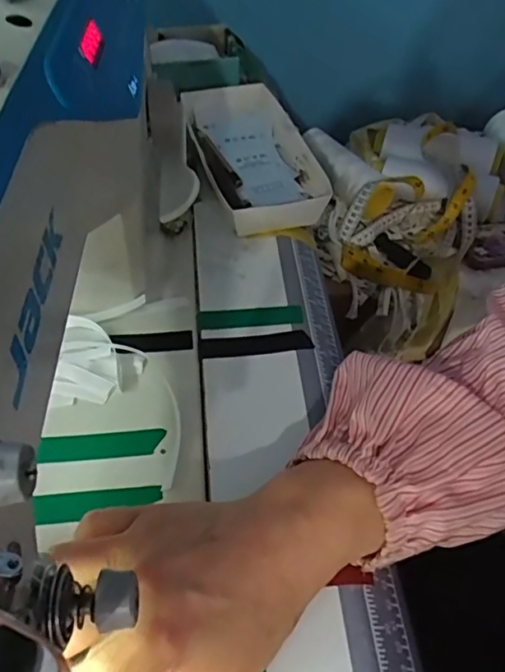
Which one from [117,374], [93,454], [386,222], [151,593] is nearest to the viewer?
[151,593]

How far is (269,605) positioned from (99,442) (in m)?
0.149

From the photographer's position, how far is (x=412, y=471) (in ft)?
0.865

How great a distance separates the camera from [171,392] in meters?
0.356

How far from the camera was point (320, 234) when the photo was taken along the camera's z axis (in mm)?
710

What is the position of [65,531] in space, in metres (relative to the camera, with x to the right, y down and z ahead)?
(-0.103, 0.108, 0.298)

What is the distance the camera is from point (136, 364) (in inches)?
14.47

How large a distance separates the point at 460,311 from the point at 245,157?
367mm

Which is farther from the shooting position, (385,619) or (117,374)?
(117,374)

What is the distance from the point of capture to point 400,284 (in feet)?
2.123

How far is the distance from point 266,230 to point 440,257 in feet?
1.014

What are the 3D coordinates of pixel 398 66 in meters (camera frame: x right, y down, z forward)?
(0.212, -0.393, 0.784)

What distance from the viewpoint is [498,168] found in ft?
2.509

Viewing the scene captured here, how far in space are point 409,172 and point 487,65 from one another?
0.609 feet

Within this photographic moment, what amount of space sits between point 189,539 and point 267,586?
0.137 feet

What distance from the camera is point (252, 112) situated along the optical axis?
1.758ft

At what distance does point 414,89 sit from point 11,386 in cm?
88.4

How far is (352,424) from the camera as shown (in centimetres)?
28.7

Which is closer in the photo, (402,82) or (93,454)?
(93,454)

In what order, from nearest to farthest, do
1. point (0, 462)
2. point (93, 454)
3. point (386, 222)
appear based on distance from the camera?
point (0, 462) < point (93, 454) < point (386, 222)

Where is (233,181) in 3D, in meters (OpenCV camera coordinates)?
(-0.017, -0.138, 0.482)

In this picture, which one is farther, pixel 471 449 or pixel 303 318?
pixel 303 318

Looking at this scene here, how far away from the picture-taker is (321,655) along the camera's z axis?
0.854 feet
